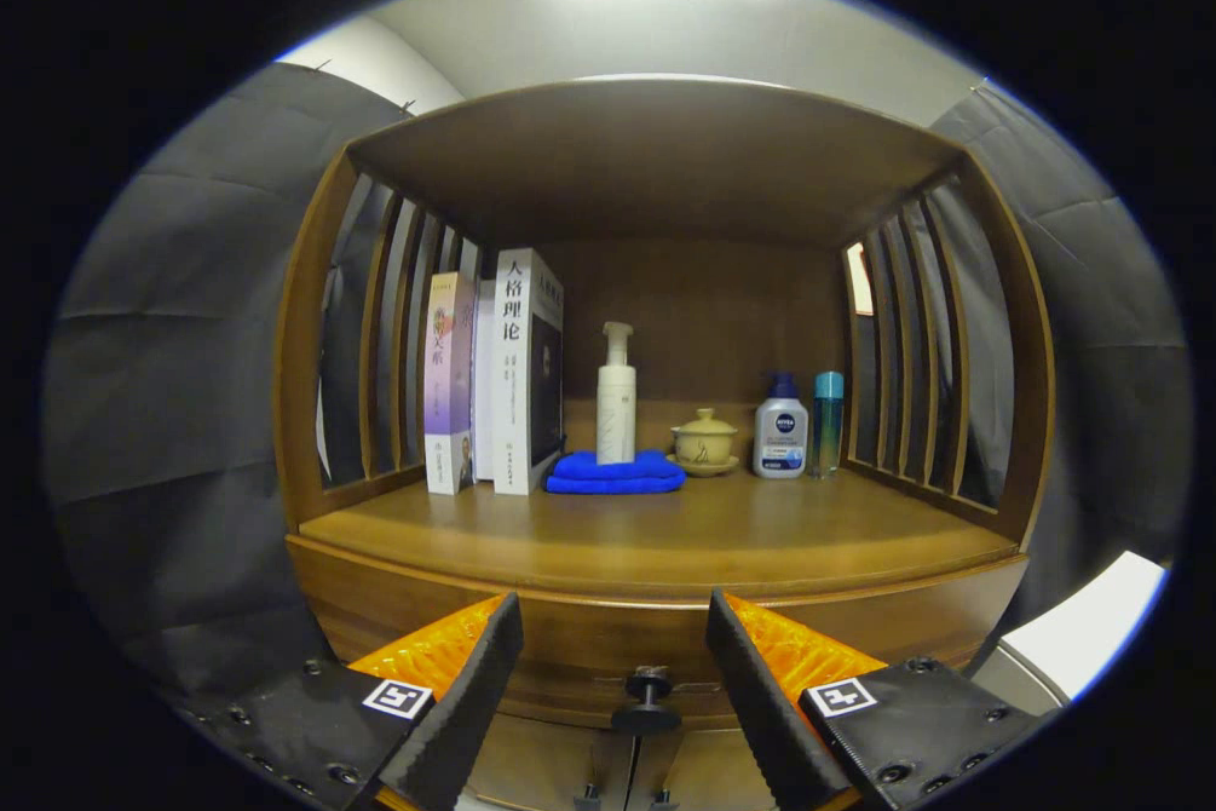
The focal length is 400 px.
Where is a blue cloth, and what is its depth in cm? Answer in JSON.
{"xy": [641, 477], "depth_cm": 37.7}
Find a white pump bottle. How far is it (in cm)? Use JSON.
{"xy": [615, 374], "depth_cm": 42.5}
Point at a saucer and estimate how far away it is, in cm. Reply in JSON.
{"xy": [712, 467], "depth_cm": 43.6}
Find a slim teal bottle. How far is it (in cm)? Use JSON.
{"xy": [830, 380], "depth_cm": 41.5}
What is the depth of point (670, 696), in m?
0.186
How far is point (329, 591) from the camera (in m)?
0.206
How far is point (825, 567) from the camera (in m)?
0.201
